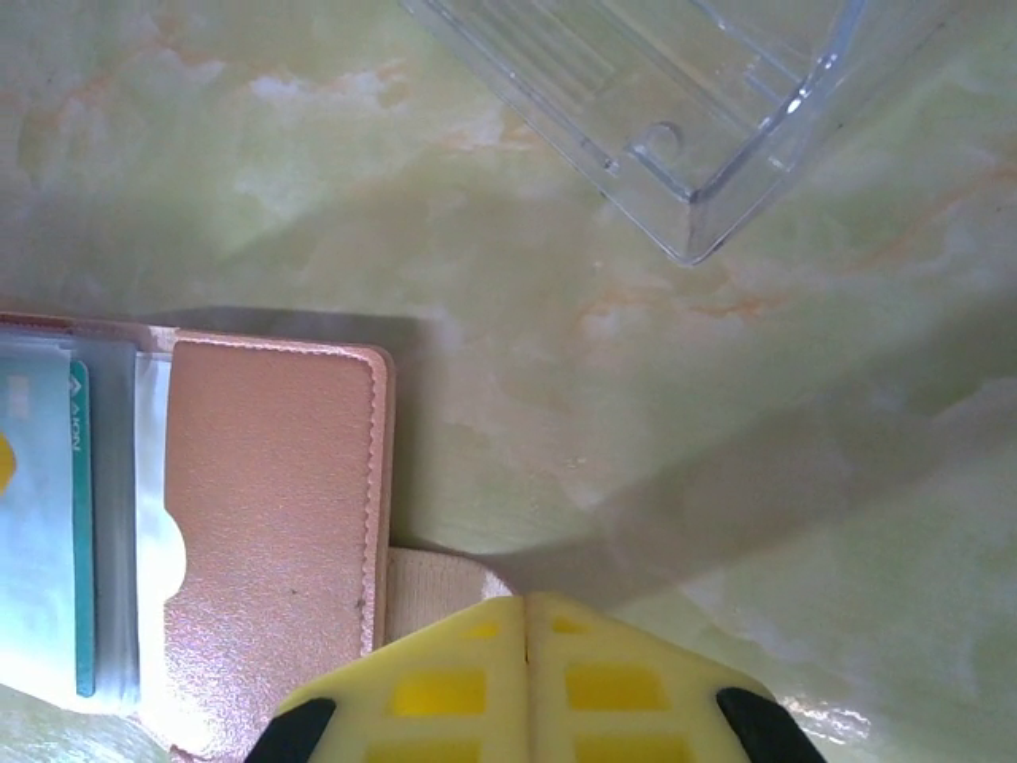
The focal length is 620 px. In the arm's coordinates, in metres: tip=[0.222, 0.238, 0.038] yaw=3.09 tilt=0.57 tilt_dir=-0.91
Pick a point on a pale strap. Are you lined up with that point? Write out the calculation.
Pale strap: at (431, 580)
Where the gripper would land: (577, 571)
Gap right in the picture ~ -0.032 m
Gap up in the picture ~ -0.006 m
Picture right, in the arm's axes = (cos(yaw), sin(yaw)) = (cos(3.09), sin(3.09)) = (-0.999, 0.052)
Picture up, in the arm's axes = (-sin(yaw), cos(yaw)) = (-0.052, -0.999)
Move = gap right * picture right + gap up * picture up = -0.032 * (-0.999, 0.052) + (-0.006) * (-0.052, -0.999) = (0.032, 0.004) m
Target = tip + move = (0.222, 0.238) + (0.032, 0.004) = (0.254, 0.242) m
Length of the move = sqrt(0.032**2 + 0.004**2) = 0.032 m
Lined up (within 0.02 m)? 0.032 >= 0.02, so no
